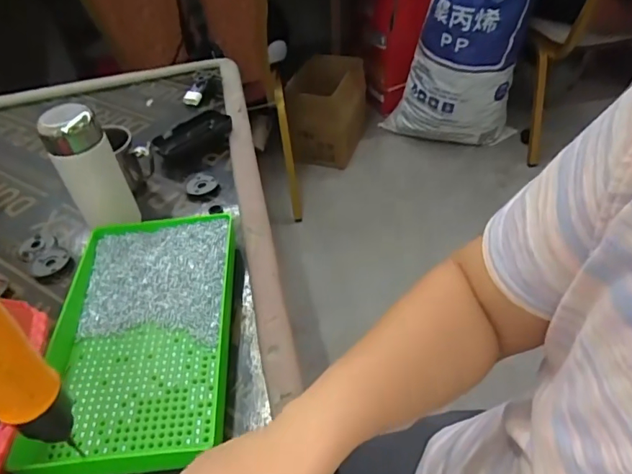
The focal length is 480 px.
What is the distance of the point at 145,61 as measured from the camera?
122.5 cm

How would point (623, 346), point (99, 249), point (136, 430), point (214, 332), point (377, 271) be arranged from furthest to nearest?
point (377, 271)
point (99, 249)
point (214, 332)
point (136, 430)
point (623, 346)

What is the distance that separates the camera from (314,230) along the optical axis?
1665 millimetres

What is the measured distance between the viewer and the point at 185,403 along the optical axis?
1.246 ft

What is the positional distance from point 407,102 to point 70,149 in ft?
5.694

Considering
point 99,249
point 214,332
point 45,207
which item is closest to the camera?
point 214,332

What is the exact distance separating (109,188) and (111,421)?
235 millimetres

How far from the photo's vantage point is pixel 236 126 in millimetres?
672

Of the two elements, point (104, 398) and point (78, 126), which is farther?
point (78, 126)

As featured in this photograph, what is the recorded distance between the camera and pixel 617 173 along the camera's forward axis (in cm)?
23.8

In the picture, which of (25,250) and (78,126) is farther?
(25,250)

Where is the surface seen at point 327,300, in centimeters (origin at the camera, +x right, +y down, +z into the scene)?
(3.7, 20.0, 150.5)

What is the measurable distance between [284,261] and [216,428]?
1.183 m

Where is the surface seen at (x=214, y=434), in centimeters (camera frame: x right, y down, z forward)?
(-7.7, 14.9, 36.2)

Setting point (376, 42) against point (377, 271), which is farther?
point (376, 42)

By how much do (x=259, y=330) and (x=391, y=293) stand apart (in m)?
1.140

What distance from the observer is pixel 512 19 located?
1581mm

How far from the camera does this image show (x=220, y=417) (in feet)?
1.227

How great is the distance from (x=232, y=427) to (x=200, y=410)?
28 mm

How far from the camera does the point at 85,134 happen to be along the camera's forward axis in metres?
0.457

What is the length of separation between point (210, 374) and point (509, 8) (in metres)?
1.611

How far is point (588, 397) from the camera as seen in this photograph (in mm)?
241

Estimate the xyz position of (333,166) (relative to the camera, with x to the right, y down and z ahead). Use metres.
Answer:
(0.071, -0.290, 1.955)
